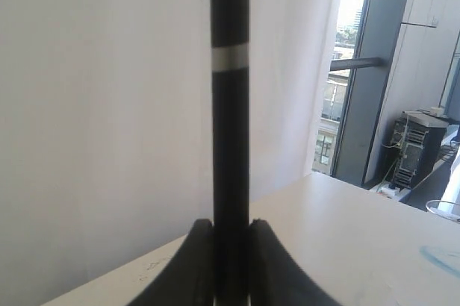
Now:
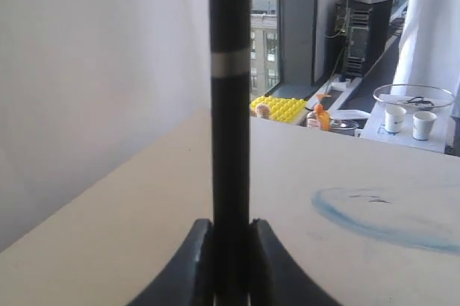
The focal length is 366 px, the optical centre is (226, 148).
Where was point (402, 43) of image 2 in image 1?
[454, 167]
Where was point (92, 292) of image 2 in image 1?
hidden
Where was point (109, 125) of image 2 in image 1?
[255, 169]
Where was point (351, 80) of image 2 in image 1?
[400, 190]
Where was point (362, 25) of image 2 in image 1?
[417, 143]
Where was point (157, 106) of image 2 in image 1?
[283, 164]
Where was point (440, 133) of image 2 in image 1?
out of view
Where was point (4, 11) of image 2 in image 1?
hidden
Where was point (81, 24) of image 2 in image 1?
[264, 98]
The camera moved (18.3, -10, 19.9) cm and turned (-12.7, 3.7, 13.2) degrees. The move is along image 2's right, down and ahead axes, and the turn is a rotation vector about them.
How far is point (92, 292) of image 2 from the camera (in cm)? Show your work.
In image 1: hidden, so can't triangulate
Depth by eye ≈ 35.0 cm
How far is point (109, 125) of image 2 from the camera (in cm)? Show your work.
In image 1: (255, 169)
Lens distortion: small
Without the rotation = (255, 169) rotated by (12.7, -3.7, -13.2) degrees = (226, 83)
Disparity in x = 226 - 109 = 117 px
Pixels from centre = 226 - 226 = 0 px
Depth = (focal length × move right - pixels from centre × move ahead) / disparity = (366 × 18.3 - 0 × 19.9) / 117 = (6697.8 - 0) / 117 = 6697.8 / 117 = 57.2 cm
